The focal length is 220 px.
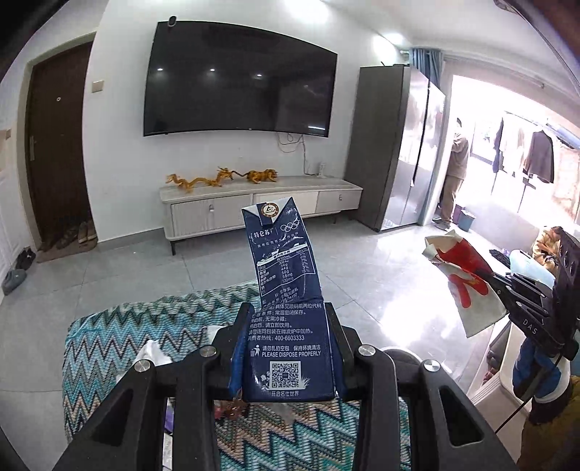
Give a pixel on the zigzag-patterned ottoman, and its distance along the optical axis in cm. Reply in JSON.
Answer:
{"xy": [109, 347], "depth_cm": 32.3}

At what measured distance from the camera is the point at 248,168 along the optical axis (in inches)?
66.50

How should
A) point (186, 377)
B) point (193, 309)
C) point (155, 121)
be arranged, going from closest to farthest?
point (186, 377), point (193, 309), point (155, 121)

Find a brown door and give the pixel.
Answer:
[57, 144]

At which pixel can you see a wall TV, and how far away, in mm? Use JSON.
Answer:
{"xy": [239, 79], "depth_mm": 1208}

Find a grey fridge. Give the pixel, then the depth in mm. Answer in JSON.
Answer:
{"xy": [398, 144], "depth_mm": 1638}

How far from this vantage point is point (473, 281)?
16.4 centimetres

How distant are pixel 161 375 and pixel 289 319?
2.44 inches

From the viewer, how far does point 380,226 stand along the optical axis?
2.065 meters

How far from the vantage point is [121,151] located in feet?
3.576

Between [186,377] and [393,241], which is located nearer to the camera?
[186,377]

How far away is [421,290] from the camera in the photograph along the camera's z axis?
1380 mm

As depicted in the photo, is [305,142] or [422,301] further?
[305,142]

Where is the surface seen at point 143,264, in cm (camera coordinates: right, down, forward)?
(-96.5, 8.1, 129.2)

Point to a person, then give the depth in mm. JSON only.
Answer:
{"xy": [453, 174], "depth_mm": 2254}

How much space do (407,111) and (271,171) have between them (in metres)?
1.357

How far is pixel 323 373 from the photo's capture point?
0.080m

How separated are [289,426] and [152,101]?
5.461ft

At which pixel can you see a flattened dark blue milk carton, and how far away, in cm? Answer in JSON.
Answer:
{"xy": [285, 276], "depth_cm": 12.0}

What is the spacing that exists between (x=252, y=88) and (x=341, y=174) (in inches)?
52.91

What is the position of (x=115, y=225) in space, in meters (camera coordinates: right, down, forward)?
(-1.292, -0.205, 1.318)

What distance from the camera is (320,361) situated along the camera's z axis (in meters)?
0.084

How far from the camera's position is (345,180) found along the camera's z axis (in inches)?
91.34
